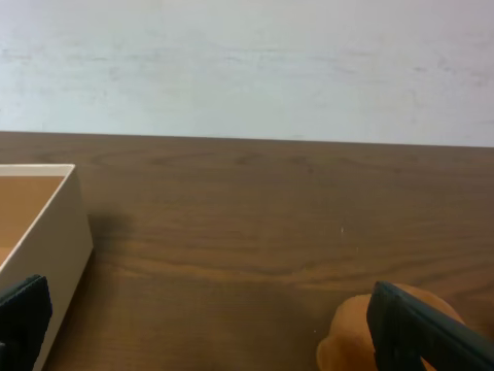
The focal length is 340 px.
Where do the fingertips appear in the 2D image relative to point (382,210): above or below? The fingertips appear below point (382,210) in the 2D image.
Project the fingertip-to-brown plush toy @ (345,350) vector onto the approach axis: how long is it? Around 0.079 m forward.
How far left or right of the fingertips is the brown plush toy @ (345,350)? Close to 0.091 m right.
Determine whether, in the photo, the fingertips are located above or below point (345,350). In the photo, the fingertips are above point (345,350).
